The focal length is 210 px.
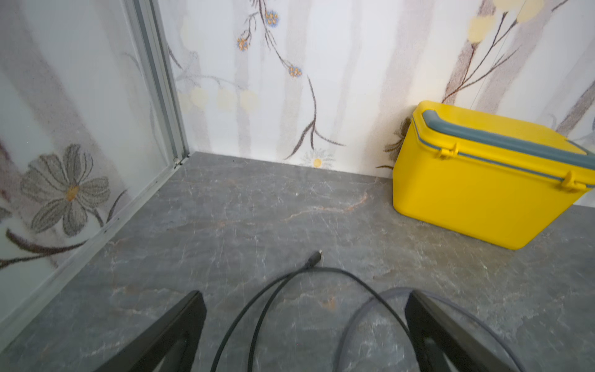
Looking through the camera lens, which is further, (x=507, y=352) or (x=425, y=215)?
(x=425, y=215)

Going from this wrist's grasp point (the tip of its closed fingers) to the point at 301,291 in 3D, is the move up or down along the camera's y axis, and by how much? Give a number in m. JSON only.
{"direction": "down", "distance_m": 0.064}

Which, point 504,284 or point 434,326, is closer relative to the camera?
point 434,326

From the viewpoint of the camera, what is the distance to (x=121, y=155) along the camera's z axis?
340mm

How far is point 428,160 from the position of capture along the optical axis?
29.2cm

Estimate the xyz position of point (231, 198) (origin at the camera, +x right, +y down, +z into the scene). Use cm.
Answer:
(-11.6, 2.3, 34.0)

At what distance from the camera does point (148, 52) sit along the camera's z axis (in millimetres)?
348

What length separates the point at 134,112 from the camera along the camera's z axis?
35.3 centimetres

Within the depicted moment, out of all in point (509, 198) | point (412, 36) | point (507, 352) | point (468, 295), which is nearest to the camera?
point (507, 352)

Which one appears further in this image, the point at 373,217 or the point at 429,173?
the point at 373,217

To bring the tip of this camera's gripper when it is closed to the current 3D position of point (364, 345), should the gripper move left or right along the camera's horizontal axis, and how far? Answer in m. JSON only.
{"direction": "right", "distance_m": 0.060}

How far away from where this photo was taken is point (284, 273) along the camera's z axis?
0.250 m

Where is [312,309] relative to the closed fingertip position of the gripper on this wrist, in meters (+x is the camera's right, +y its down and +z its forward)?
(0.011, 0.076, 0.128)

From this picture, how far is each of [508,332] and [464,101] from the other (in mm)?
357

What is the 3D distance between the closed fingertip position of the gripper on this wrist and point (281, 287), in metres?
0.147

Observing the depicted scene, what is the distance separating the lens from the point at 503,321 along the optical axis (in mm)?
239

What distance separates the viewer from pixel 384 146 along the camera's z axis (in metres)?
0.451

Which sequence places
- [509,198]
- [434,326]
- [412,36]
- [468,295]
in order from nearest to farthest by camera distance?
[434,326], [468,295], [509,198], [412,36]

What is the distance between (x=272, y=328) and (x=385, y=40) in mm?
428

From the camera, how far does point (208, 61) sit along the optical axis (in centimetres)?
37.6

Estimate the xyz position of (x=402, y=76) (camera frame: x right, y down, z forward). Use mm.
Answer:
(183, -186, 383)

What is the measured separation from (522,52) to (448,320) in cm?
50.2

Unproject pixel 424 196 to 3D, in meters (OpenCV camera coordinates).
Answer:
(0.187, 0.019, 0.321)

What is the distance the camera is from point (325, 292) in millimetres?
239

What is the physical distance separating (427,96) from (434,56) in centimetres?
6.3

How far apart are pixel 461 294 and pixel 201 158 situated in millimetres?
469

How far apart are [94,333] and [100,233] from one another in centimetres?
16.2
